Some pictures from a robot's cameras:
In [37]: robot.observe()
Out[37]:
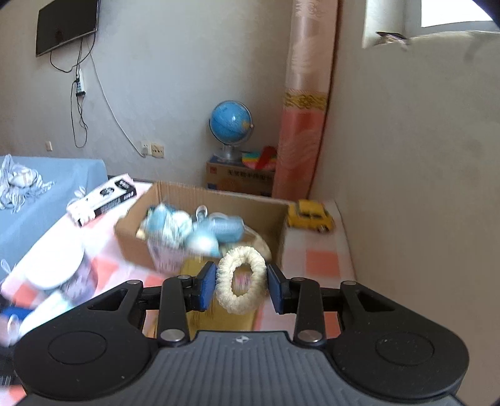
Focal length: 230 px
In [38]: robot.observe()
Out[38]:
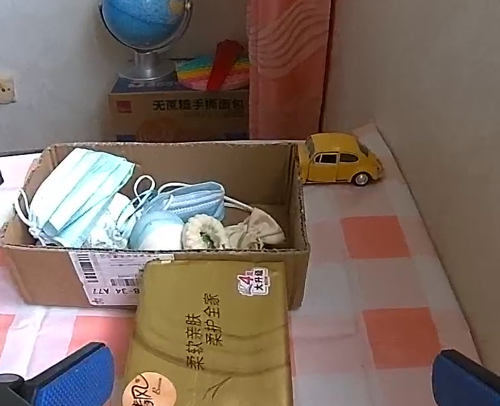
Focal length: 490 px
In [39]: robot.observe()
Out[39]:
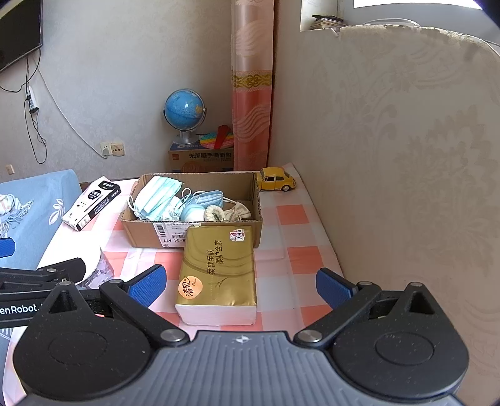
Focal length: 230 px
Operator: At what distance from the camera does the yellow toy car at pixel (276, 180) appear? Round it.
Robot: 50 centimeters.
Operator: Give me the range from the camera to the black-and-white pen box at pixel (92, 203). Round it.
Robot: 45 centimeters.
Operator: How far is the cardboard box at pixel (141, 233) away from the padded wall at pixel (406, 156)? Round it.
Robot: 38 centimeters.
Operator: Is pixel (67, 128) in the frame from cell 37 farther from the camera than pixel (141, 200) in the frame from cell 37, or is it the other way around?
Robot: Pixel (67, 128) in the frame from cell 37.
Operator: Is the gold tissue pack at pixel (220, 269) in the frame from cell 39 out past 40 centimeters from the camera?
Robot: No.
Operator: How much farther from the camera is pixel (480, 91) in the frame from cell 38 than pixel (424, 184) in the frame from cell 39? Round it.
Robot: 17 centimeters.
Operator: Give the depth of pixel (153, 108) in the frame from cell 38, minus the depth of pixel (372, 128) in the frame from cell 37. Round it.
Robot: 78 centimeters.
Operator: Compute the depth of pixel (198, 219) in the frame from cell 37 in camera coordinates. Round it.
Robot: 36 centimeters.
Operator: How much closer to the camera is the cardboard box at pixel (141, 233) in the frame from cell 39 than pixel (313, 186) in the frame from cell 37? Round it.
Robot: 49 centimeters.
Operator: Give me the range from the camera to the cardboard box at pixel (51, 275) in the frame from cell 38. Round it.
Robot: 34 centimeters.
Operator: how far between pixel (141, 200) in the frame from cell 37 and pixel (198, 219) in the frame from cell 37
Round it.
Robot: 9 centimeters.
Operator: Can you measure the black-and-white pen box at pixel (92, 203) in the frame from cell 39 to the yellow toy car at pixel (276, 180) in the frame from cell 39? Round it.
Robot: 42 centimeters.
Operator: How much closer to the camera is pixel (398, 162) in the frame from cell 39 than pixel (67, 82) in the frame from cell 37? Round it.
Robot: 87 centimeters.
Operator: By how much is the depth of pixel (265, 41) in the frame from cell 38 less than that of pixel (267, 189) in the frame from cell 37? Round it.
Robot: 22 centimeters.
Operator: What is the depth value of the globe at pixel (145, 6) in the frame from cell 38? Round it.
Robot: 102 centimeters.
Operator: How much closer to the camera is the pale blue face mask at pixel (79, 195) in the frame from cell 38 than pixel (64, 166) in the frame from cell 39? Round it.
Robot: 91 centimeters.
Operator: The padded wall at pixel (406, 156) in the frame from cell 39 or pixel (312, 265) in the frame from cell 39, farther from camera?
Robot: Pixel (312, 265) in the frame from cell 39.
